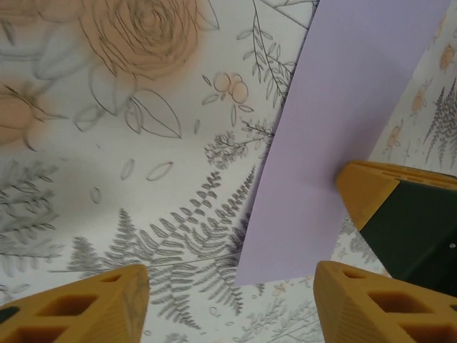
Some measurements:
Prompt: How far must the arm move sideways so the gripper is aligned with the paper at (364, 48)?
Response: 0.078 m to the right.

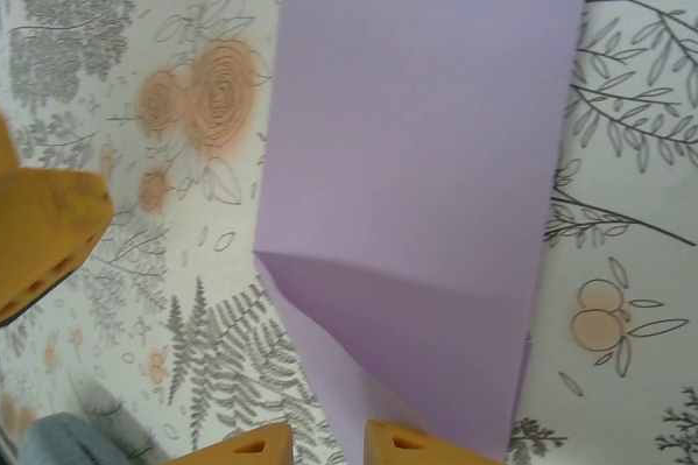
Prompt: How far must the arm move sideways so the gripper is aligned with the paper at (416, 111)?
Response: 0.025 m to the right.

